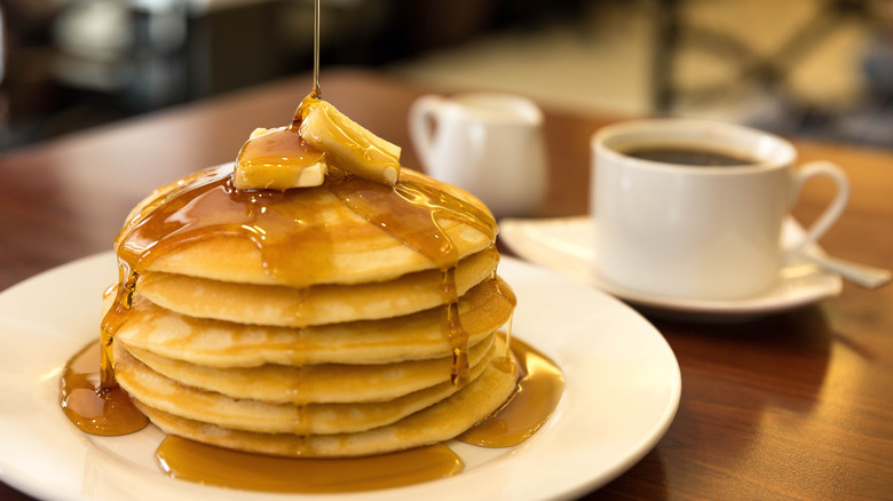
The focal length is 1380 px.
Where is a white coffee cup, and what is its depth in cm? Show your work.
Position in the image: (698, 208)
Edge pixels: (593, 208), (843, 208)
Size in pixels = 843 - 593 = 250 px
Real size ≈ 10.4 cm
Depth = focal length * real size / size in pixels = 1380 * 10.4 / 250 = 57.4 cm
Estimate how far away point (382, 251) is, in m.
0.435
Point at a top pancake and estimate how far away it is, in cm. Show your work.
Position in the image: (298, 230)
Edge pixels: (116, 240), (494, 227)
Size in pixels = sqrt((494 - 116)^2 + (240 - 227)^2) = 378 px
Real size ≈ 12.0 cm
Depth = focal length * real size / size in pixels = 1380 * 12.0 / 378 = 43.8 cm
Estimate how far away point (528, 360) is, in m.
0.499
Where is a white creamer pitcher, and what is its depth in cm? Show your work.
Position in the image: (483, 148)
Edge pixels: (413, 103), (545, 185)
Size in pixels = sqrt((545 - 413)^2 + (185 - 103)^2) = 155 px
Real size ≈ 8.0 cm
Depth = focal length * real size / size in pixels = 1380 * 8.0 / 155 = 71.2 cm
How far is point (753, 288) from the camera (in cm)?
57.9
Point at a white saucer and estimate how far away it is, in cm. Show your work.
Position in the image: (578, 264)
Edge pixels: (499, 237), (839, 292)
Size in pixels = sqrt((839 - 499)^2 + (292 - 237)^2) = 344 px
Real size ≈ 15.2 cm
Depth = focal length * real size / size in pixels = 1380 * 15.2 / 344 = 61.0 cm
